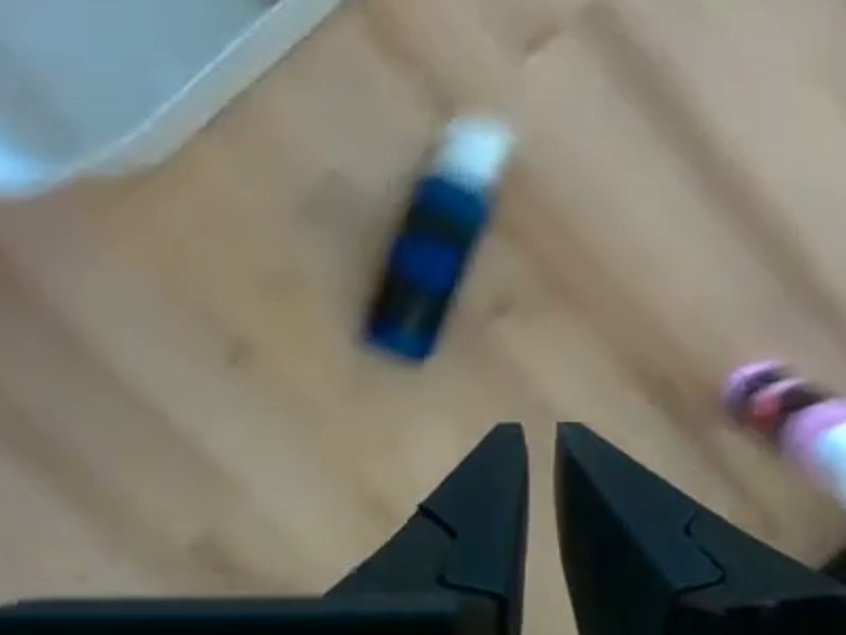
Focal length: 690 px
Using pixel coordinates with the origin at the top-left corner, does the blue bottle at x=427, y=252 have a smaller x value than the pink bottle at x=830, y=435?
yes
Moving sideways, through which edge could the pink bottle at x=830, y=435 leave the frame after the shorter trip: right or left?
right
